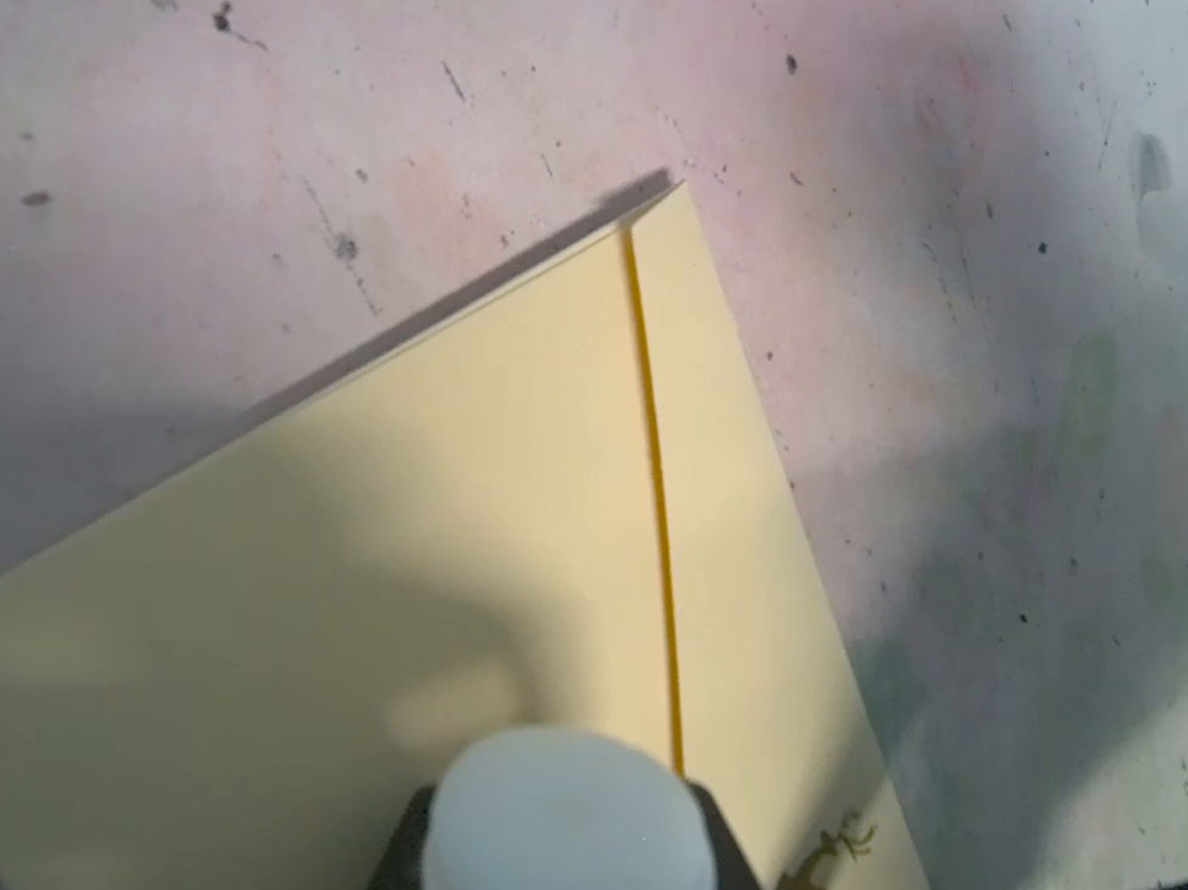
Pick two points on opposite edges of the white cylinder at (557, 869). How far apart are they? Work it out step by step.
True size ≈ 2.2 cm
Edges: (421, 869), (715, 869)
Size in pixels = 715 − 421 = 294 px
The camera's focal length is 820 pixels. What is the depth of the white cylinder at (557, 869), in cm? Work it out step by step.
Depth = focal length × true size ÷ size in pixels = 820 × 2.2 ÷ 294 = 6.1 cm
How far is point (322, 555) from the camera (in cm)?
9.3
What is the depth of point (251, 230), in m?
0.092
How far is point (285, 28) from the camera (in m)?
0.096
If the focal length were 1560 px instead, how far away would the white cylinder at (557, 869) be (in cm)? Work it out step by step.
Depth = focal length × true size ÷ size in pixels = 1560 × 2.2 ÷ 294 = 11.7 cm
